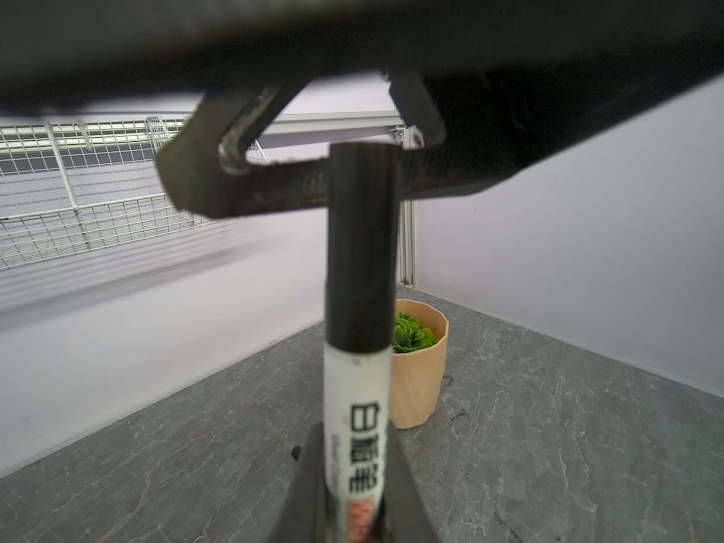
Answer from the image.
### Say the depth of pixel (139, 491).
The estimated depth of pixel (139, 491) from the camera is 0.349 m.

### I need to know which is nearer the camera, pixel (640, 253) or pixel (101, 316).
Between pixel (640, 253) and pixel (101, 316), the lens is nearest to pixel (101, 316).

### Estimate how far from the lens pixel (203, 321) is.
Relative to the camera, pixel (203, 321) sits at a depth of 0.540 m.

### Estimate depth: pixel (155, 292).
Judging by eye, pixel (155, 292) is 0.486 m from the camera.

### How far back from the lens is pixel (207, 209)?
From where the picture was taken, pixel (207, 209) is about 0.064 m away.

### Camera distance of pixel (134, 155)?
Pixel (134, 155) has a depth from the camera of 0.427 m.

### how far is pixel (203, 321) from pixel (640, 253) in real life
The real-world distance between pixel (640, 253) and pixel (203, 321) is approximately 0.739 m.

